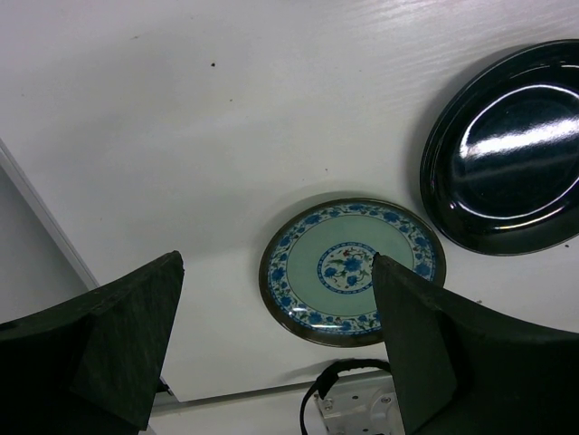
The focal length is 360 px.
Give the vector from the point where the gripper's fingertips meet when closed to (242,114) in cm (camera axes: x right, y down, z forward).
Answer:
(-2.8, -8.9, 9.3)

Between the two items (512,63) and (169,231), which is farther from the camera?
(169,231)

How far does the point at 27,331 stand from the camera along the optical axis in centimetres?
7.0

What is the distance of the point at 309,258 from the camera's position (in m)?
0.294

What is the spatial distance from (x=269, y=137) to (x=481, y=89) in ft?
0.460

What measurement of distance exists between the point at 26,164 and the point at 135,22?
13.8 cm

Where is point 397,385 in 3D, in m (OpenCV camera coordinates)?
(0.035, 0.055, 0.116)

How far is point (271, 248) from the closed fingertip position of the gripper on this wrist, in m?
0.130

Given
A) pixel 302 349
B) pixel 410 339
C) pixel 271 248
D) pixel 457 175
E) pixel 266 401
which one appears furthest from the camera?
pixel 266 401

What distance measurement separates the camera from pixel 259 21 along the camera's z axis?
215 mm

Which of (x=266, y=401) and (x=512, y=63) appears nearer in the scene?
(x=512, y=63)

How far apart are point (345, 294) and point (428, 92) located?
17.6cm

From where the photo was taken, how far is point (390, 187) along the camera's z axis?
0.265 meters

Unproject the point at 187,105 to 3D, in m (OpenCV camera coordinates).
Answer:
(-0.072, -0.076, 0.240)

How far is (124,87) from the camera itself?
0.235 m

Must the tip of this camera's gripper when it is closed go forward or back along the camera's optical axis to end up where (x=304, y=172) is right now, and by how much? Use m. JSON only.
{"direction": "forward", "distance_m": 0.113}

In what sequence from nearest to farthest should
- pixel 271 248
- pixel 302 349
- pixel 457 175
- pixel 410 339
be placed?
pixel 410 339, pixel 457 175, pixel 271 248, pixel 302 349

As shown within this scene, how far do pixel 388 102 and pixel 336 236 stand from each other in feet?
0.351

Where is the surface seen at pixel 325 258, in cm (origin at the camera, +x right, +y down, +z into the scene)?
(2.7, 3.4, 29.5)

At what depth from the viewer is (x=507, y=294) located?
0.312m

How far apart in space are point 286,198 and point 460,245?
5.46 inches

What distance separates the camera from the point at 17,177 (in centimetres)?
26.9

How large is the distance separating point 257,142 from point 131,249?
0.474 ft

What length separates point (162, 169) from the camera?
0.263 metres

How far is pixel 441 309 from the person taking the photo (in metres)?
0.086

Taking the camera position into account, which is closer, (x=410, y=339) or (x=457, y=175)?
(x=410, y=339)

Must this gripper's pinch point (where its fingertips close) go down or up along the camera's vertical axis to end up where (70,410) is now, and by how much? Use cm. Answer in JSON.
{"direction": "down", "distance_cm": 2.2}
